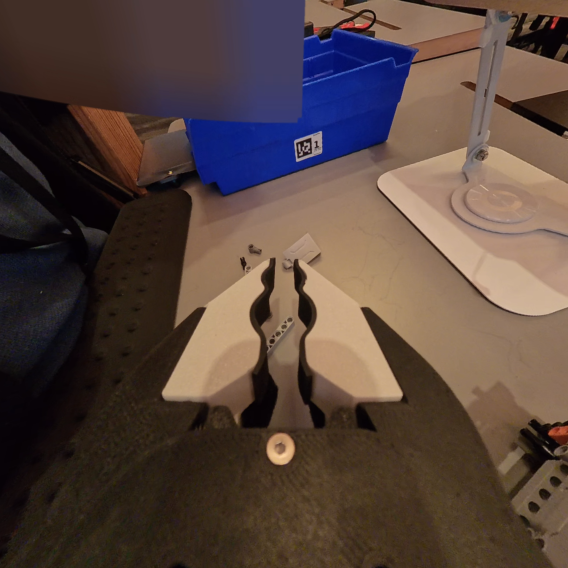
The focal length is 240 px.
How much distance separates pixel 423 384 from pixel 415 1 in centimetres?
299.5

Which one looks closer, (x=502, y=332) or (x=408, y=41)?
(x=502, y=332)

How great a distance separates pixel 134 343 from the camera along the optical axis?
0.202 meters

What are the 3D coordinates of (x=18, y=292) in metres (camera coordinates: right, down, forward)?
(-0.194, 0.006, 0.174)

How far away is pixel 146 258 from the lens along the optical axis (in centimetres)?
26.1

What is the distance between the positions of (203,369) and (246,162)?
0.310 meters

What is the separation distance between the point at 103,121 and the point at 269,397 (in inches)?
26.05

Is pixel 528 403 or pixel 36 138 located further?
pixel 36 138

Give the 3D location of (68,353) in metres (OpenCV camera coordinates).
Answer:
(-0.184, 0.060, 0.203)

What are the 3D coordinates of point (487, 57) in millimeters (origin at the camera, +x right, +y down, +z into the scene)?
(174, -194, 205)

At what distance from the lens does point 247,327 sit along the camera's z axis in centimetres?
8.5

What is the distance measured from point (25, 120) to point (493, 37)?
20.51 inches

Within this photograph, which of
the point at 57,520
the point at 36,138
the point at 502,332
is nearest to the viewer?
the point at 57,520

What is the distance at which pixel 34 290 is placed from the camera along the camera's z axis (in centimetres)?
18.5

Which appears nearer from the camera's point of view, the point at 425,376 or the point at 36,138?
the point at 425,376

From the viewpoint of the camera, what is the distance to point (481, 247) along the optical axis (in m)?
0.227

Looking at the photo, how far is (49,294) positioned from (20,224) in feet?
0.188

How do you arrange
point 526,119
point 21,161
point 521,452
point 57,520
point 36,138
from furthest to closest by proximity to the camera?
point 526,119 → point 36,138 → point 21,161 → point 521,452 → point 57,520

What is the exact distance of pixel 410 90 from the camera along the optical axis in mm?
461

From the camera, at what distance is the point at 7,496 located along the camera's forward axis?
0.492 feet

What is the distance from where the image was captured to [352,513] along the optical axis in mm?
41

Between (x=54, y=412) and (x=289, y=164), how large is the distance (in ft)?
1.181

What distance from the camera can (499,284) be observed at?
203 millimetres
